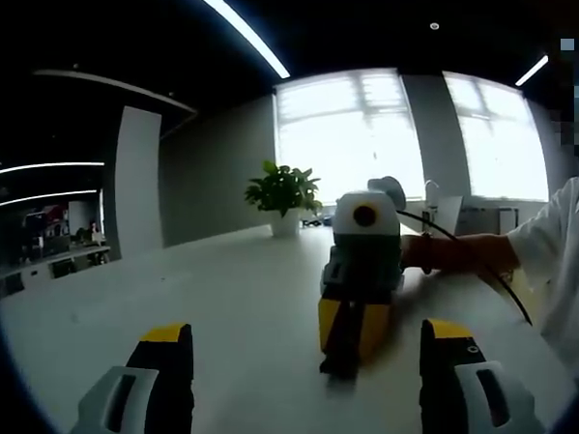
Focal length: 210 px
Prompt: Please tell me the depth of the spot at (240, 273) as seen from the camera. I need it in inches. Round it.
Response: 17 in

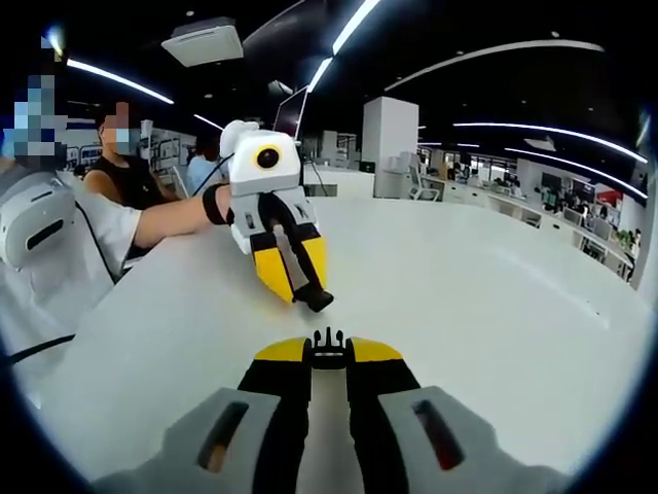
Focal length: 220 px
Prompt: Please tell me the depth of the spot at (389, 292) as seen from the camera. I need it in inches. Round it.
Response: 8 in

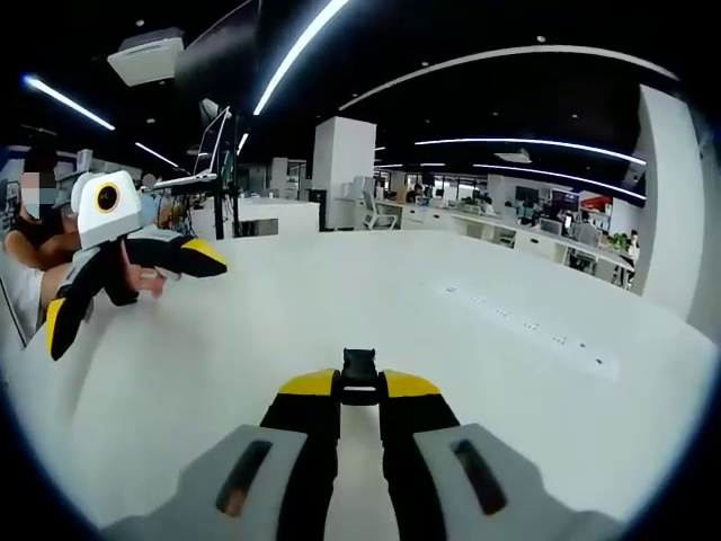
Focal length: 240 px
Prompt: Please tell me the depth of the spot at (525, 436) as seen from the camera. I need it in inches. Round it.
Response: 4 in

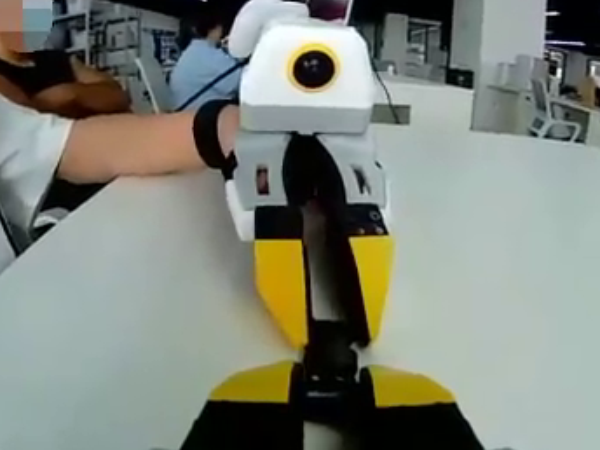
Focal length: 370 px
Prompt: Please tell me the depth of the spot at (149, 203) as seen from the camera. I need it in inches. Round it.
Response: 12 in

